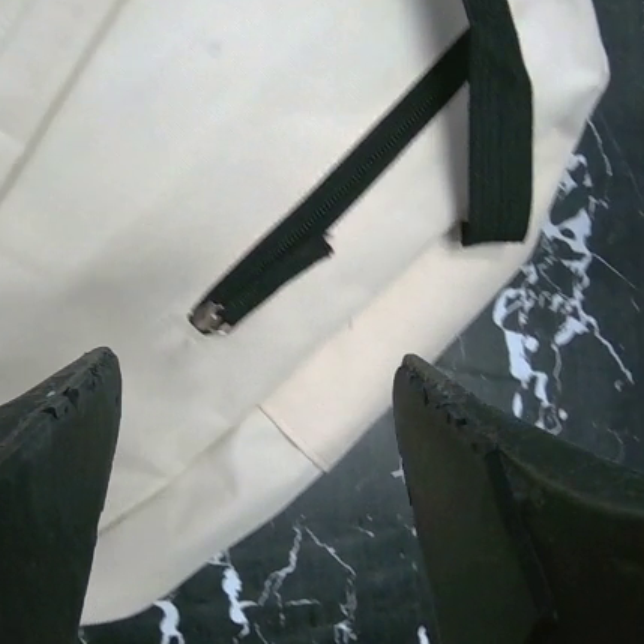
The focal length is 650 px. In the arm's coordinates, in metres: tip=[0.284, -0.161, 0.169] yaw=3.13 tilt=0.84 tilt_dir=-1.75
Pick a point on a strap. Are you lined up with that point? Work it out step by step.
Strap: at (499, 74)
Spot straight below the gripper: (212, 322)
Error right in the image ≈ 0.093 m
Error up in the image ≈ 0.086 m
Image right, in the arm's axes = (cos(yaw), sin(yaw)) = (cos(3.13), sin(3.13)) = (-1.000, 0.012)
Image up, in the arm's axes = (-sin(yaw), cos(yaw)) = (-0.012, -1.000)
Move = error right · image right + error up · image up = 0.093 · (-1.000, 0.012) + 0.086 · (-0.012, -1.000) = (-0.094, -0.085) m
Target = tip + move = (0.284, -0.161) + (-0.094, -0.085) = (0.190, -0.246) m
Distance to move = √((-0.094)² + (-0.085)²) = 0.127 m
Lined up (within 0.02 m)? 0.127 ≥ 0.02, so no
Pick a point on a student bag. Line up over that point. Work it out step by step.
Student bag: at (90, 147)
Spot straight below the gripper: (212, 322)
Error right in the image ≈ -0.042 m
Error up in the image ≈ 0.062 m
Image right, in the arm's axes = (cos(yaw), sin(yaw)) = (cos(3.13), sin(3.13)) = (-1.000, 0.012)
Image up, in the arm's axes = (-sin(yaw), cos(yaw)) = (-0.012, -1.000)
Move = error right · image right + error up · image up = -0.042 · (-1.000, 0.012) + 0.062 · (-0.012, -1.000) = (0.041, -0.063) m
Target = tip + move = (0.284, -0.161) + (0.041, -0.063) = (0.325, -0.224) m
Distance to move = √(0.041² + (-0.063)²) = 0.075 m
Lined up already (within 0.02 m)? 0.075 ≥ 0.02, so no
